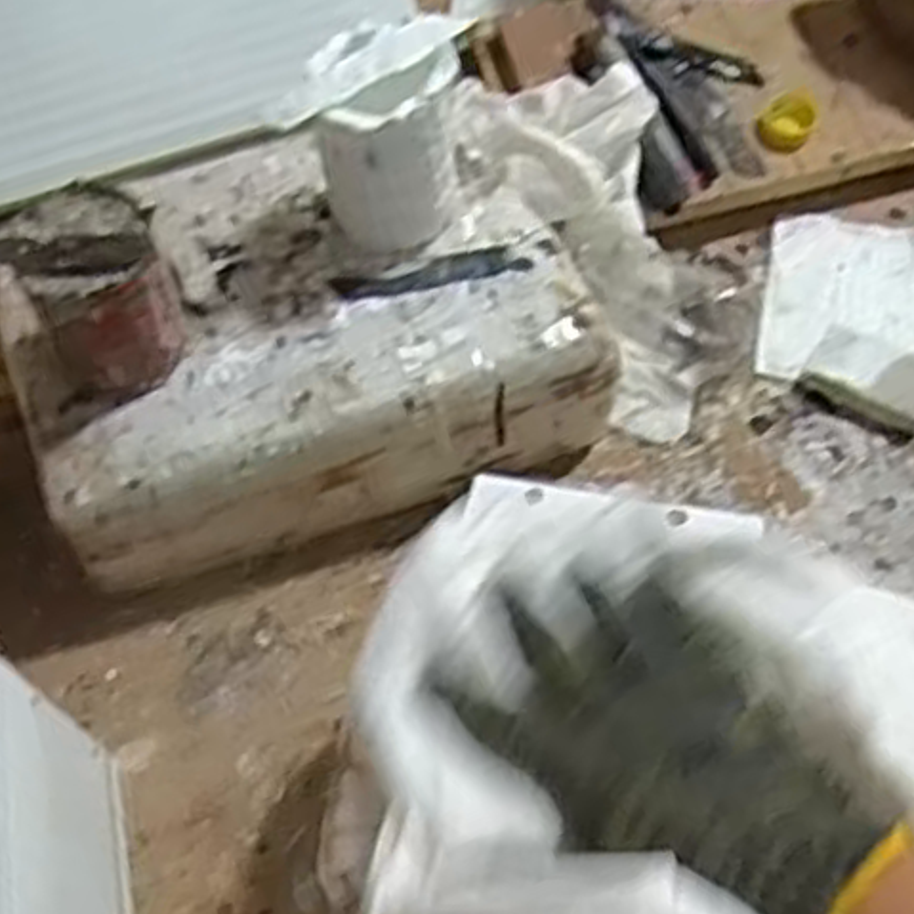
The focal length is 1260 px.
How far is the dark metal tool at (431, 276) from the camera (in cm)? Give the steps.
Opposite edges: (333, 293), (526, 255)
Actual size across the line of sight: about 9.7 cm
Apparent size = sqrt((526 - 333)^2 + (293 - 255)^2) = 197 px
Depth = focal length * actual size / apparent size = 1260 * 9.7 / 197 = 62.0 cm
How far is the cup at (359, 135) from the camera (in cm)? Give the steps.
Opposite edges: (376, 22), (376, 257)
Actual size across the line of sight: about 11.2 cm
Apparent size = 257 - 22 = 235 px
Depth = focal length * actual size / apparent size = 1260 * 11.2 / 235 = 60.1 cm
